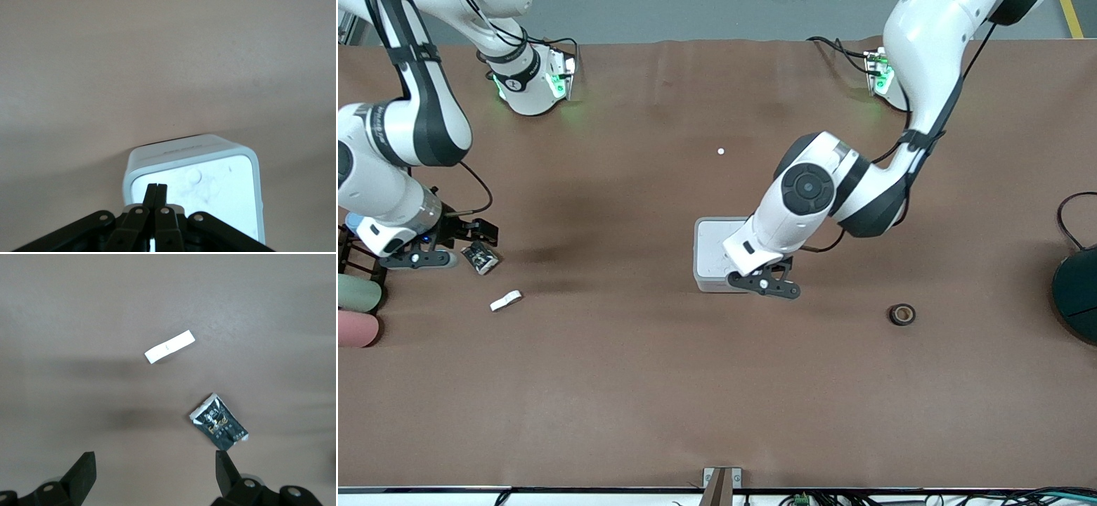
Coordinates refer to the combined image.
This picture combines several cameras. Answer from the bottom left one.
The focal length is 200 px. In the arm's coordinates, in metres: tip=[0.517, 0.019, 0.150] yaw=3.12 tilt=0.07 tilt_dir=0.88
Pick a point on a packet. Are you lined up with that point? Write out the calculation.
Packet: pixel (219, 422)
Going straight down, the gripper lands at: (165, 402)
Gap right in the picture ≈ 0.075 m
Gap up in the picture ≈ -0.018 m
Picture right, in the arm's axes = (cos(yaw), sin(yaw)) = (cos(3.12), sin(3.12)) = (-1.000, 0.022)
Picture up, in the arm's axes = (-sin(yaw), cos(yaw)) = (-0.022, -1.000)
Move = gap right × picture right + gap up × picture up = 0.075 × (-1.000, 0.022) + (-0.018) × (-0.022, -1.000) = (-0.075, 0.020) m
Target = tip + move = (0.517, 0.019) + (-0.075, 0.020) = (0.442, 0.039) m
Distance to move = √((-0.075)² + 0.020²) = 0.078 m
Lined up (within 0.02 m)? 0.078 ≥ 0.02, so no
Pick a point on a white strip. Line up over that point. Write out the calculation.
White strip: pixel (169, 347)
Going straight down, the gripper lands at: (165, 402)
Gap right in the picture ≈ 0.007 m
Gap up in the picture ≈ 0.085 m
Picture right, in the arm's axes = (cos(yaw), sin(yaw)) = (cos(3.12), sin(3.12)) = (-1.000, 0.022)
Picture up, in the arm's axes = (-sin(yaw), cos(yaw)) = (-0.022, -1.000)
Move = gap right × picture right + gap up × picture up = 0.007 × (-1.000, 0.022) + 0.085 × (-0.022, -1.000) = (-0.009, -0.085) m
Target = tip + move = (0.517, 0.019) + (-0.009, -0.085) = (0.508, -0.066) m
Distance to move = √((-0.009)² + (-0.085)²) = 0.085 m
Lined up to begin with (within 0.02 m)? 0.085 ≥ 0.02, so no
